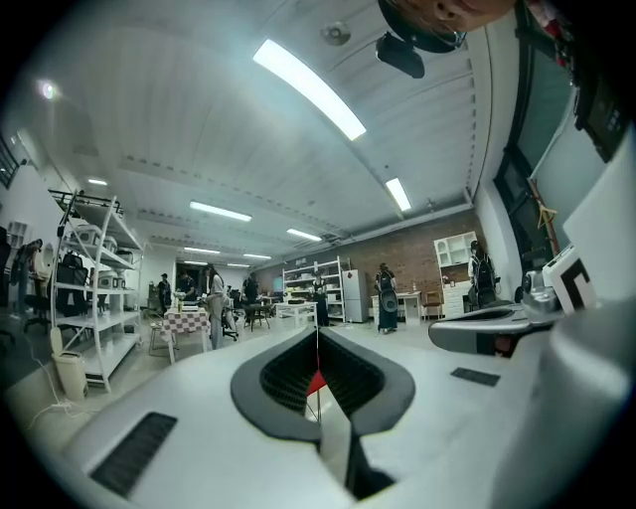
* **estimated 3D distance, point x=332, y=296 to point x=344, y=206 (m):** 2.77
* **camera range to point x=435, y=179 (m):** 2.42
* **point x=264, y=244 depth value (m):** 4.94
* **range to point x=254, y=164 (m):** 2.01
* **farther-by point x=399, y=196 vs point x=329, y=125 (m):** 1.06
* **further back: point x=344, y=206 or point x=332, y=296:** point x=332, y=296
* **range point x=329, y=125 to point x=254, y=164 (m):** 1.26
